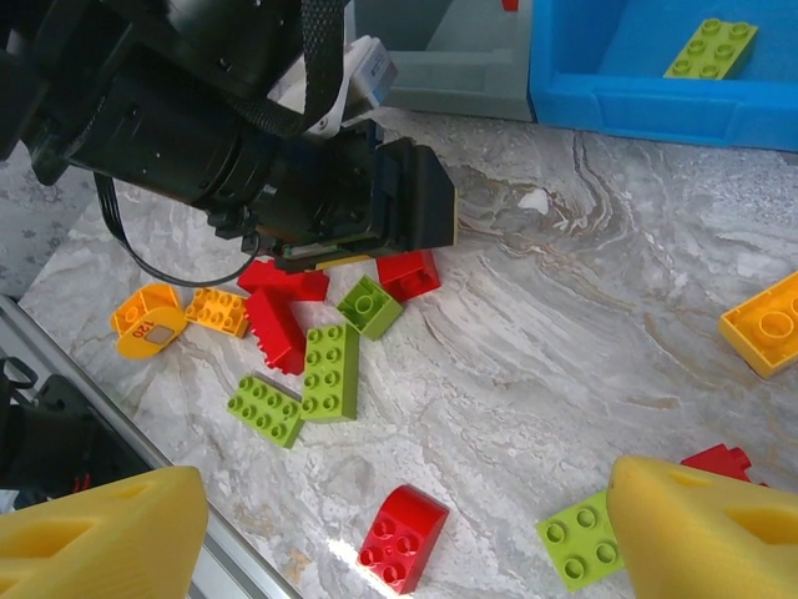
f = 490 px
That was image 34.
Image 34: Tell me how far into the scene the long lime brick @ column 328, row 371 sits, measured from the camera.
319 millimetres
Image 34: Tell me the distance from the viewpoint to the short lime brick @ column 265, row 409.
346 millimetres
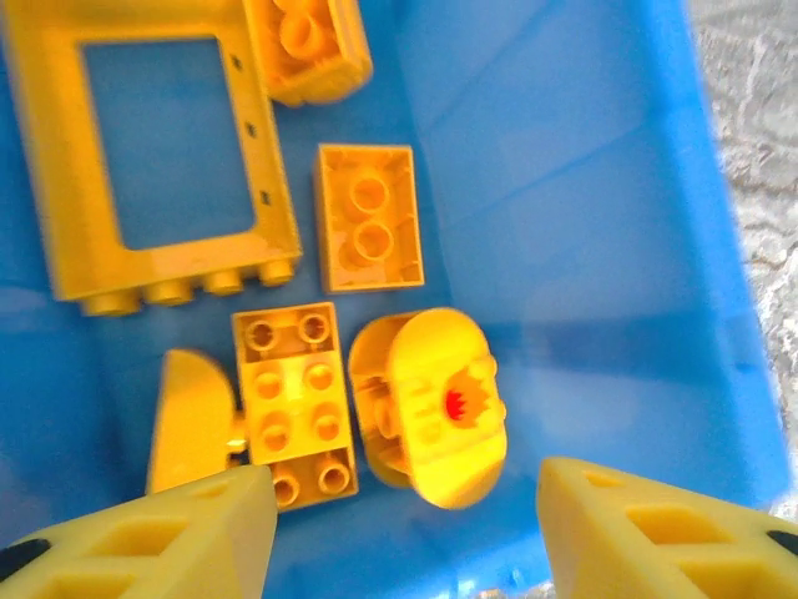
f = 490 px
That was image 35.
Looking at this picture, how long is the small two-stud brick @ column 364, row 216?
48 millimetres
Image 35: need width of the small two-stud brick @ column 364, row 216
33 millimetres
